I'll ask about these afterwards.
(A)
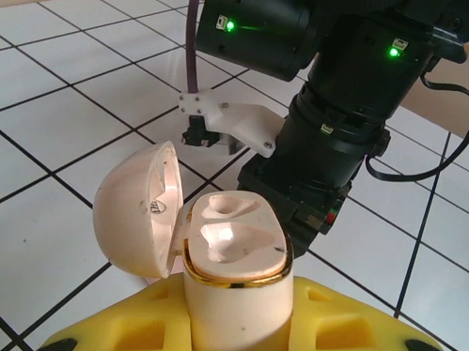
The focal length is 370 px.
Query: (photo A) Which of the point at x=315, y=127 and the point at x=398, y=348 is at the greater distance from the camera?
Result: the point at x=315, y=127
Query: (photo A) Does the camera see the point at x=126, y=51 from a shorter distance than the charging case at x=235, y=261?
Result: no
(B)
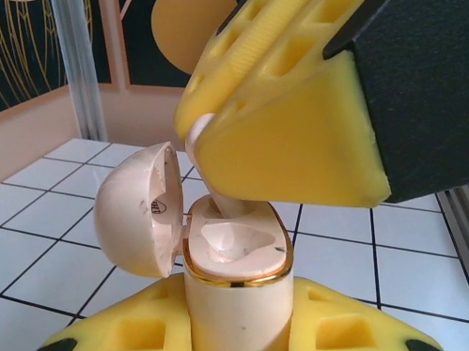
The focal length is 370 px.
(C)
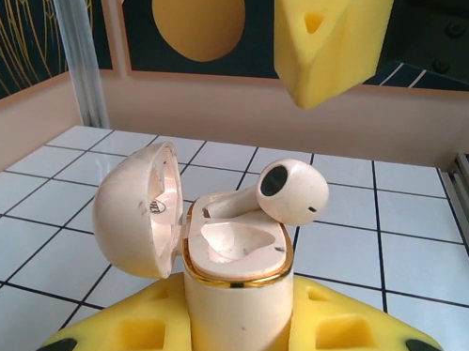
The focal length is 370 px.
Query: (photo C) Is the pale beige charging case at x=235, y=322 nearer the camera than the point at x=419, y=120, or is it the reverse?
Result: the pale beige charging case at x=235, y=322
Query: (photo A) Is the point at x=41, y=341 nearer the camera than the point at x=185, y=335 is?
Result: no
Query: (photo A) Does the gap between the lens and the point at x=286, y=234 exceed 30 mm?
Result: yes
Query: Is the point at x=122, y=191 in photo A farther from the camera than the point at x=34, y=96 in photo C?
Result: no
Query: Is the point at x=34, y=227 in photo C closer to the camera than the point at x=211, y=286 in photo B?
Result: no
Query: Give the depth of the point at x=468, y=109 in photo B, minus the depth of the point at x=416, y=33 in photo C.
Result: -69 mm
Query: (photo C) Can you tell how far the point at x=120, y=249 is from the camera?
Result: 67 mm
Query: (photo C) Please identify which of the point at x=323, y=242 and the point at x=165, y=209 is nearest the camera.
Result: the point at x=165, y=209
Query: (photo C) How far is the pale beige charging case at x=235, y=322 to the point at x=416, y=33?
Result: 128 mm
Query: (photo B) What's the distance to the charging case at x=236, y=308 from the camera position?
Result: 66 mm
